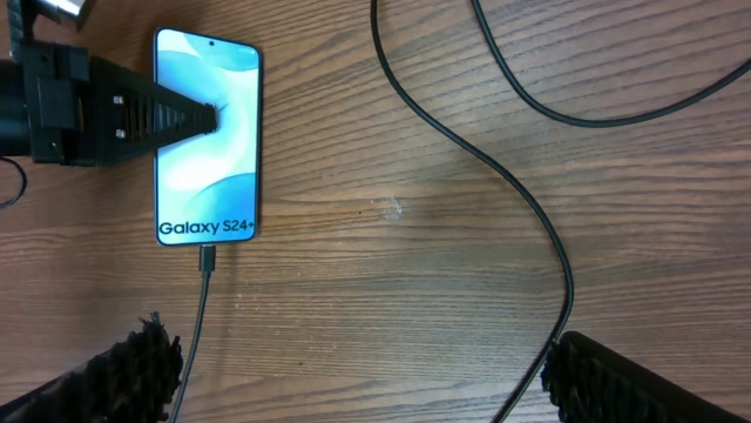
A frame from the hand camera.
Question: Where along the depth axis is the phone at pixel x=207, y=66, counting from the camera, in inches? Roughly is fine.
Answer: 11

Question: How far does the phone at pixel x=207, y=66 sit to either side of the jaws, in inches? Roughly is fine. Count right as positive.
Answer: -5

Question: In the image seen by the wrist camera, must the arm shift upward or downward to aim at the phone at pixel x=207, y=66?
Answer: up

